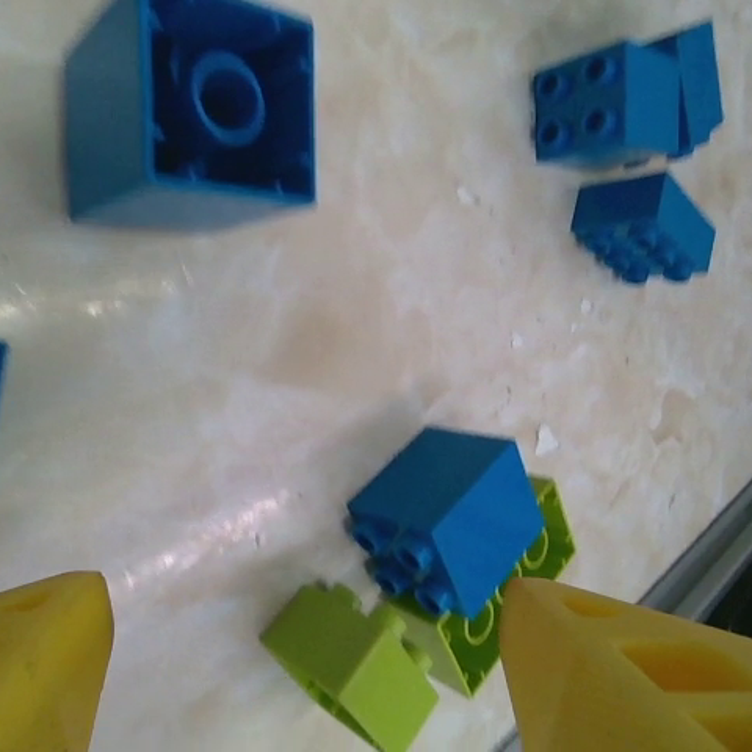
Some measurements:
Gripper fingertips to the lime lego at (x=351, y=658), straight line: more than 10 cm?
No.
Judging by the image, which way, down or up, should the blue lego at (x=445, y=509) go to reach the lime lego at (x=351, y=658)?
down
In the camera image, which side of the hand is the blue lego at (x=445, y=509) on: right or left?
right
